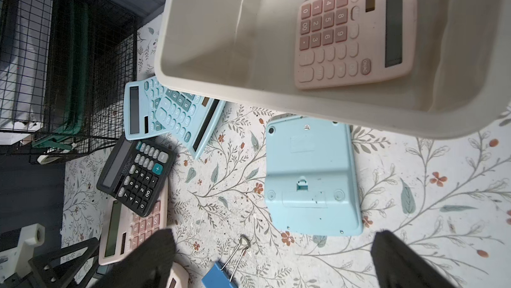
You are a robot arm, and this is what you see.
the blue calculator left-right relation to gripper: right
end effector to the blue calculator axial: 14 cm
